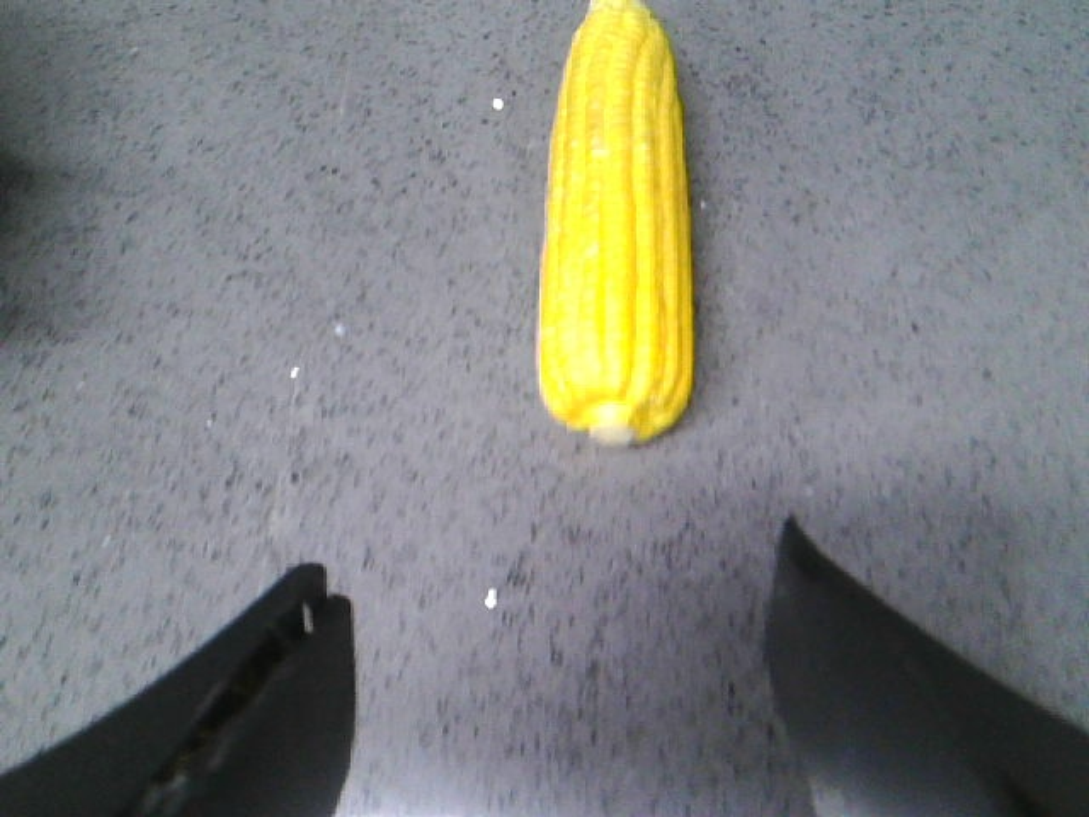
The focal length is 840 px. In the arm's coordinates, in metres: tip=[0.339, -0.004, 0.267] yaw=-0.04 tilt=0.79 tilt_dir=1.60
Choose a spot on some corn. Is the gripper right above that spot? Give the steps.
Corn: pixel (615, 332)
Spot straight below the gripper: (597, 705)
Gap right in the picture ≈ 0.012 m
Gap up in the picture ≈ 0.098 m
Picture right, in the arm's axes = (cos(yaw), sin(yaw)) = (cos(-0.04), sin(-0.04)) = (0.999, -0.040)
Picture up, in the arm's axes = (-sin(yaw), cos(yaw)) = (0.040, 0.999)
Move = gap right × picture right + gap up × picture up = 0.012 × (0.999, -0.040) + 0.098 × (0.040, 0.999) = (0.016, 0.097) m
Goal = tip + move = (0.339, -0.004) + (0.016, 0.097) = (0.355, 0.093) m
Distance to move = √(0.016² + 0.097²) = 0.098 m
Lined up (within 0.02 m)? 0.098 ≥ 0.02, so no
